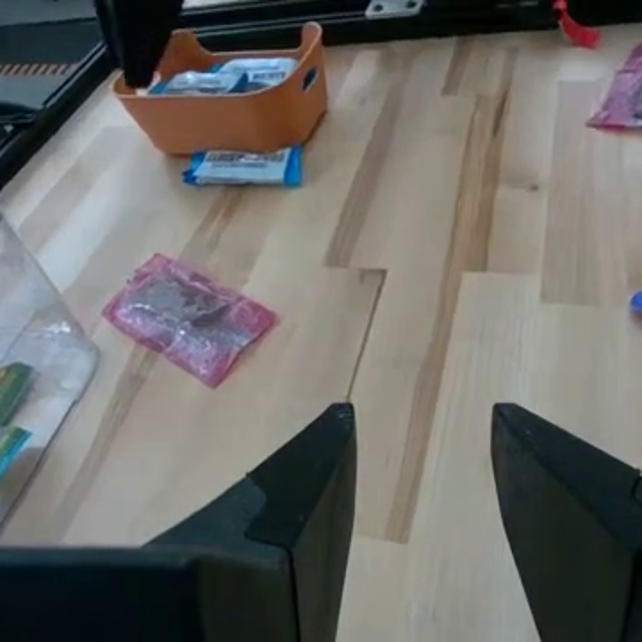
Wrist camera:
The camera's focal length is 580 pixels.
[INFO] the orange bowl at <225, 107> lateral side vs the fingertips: left
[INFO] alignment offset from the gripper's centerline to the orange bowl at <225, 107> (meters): left by 0.114, up by 0.062
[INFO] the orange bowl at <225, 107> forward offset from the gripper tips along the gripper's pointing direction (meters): 0.333
